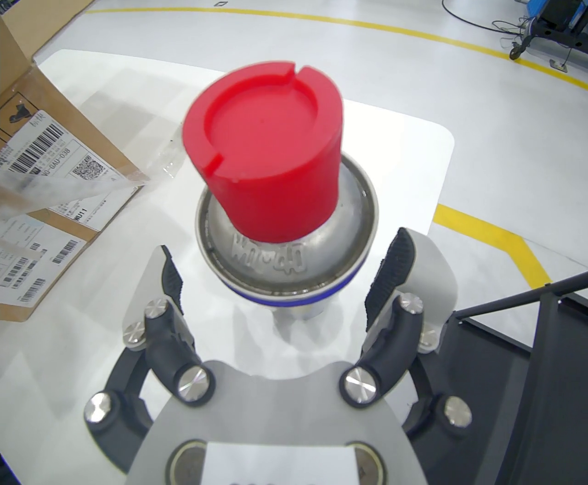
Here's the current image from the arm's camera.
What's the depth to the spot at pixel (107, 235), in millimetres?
I'd estimate 273 mm.
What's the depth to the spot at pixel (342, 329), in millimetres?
I'd estimate 202 mm.
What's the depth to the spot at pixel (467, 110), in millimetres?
I'd estimate 1139 mm.
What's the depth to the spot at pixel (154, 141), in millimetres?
I'd estimate 330 mm.
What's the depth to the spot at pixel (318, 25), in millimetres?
I'd estimate 1743 mm.
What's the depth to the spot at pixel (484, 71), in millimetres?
I'd estimate 1273 mm.
